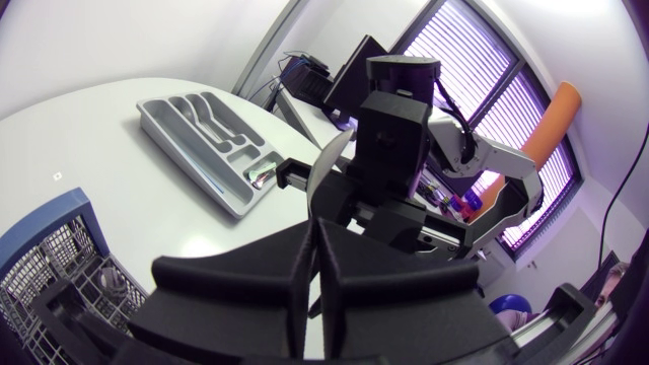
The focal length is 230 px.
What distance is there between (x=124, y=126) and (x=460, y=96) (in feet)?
8.699

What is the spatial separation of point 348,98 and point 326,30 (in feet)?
3.683

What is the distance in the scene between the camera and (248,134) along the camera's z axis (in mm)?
651

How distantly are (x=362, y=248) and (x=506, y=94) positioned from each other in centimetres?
285.2

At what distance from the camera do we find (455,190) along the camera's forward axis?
1.708 m

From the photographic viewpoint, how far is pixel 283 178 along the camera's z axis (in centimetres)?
19.3

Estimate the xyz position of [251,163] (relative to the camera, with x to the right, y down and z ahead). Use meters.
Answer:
(-0.150, -0.004, 0.535)

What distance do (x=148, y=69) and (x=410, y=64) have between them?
0.816 metres

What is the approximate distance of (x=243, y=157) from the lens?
584 mm

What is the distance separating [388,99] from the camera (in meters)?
0.142

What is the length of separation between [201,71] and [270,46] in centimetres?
35.7

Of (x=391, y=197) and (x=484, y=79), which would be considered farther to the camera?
(x=484, y=79)

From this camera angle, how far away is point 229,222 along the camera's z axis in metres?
0.417

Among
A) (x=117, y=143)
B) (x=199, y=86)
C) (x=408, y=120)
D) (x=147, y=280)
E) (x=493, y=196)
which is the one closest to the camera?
(x=408, y=120)

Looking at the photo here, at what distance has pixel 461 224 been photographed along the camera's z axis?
134 mm

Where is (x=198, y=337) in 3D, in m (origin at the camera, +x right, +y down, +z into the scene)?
(-0.019, 0.027, 0.026)

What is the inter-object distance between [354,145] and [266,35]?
78.5cm

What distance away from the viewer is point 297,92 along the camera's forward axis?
1.316m

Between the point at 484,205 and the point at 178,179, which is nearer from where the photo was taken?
the point at 178,179

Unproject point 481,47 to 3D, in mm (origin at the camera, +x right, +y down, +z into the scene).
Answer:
(1783, -1270, 1743)

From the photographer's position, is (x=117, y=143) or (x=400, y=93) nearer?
(x=400, y=93)

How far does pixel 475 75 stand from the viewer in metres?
1.888

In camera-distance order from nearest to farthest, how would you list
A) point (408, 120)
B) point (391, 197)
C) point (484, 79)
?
point (408, 120)
point (391, 197)
point (484, 79)
